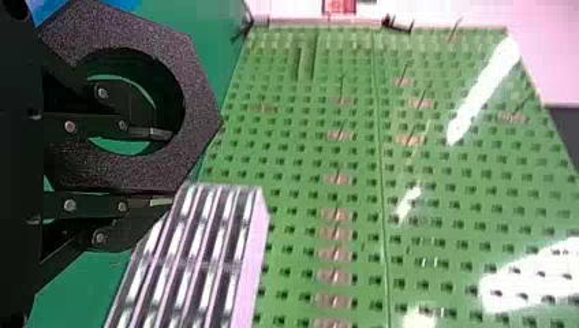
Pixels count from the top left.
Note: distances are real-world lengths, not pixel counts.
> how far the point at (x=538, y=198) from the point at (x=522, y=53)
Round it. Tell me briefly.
Just about 0.88m.
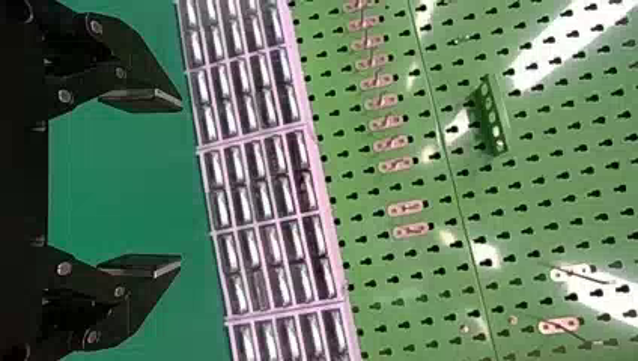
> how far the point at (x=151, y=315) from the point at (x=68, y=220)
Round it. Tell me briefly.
Just about 0.17m.
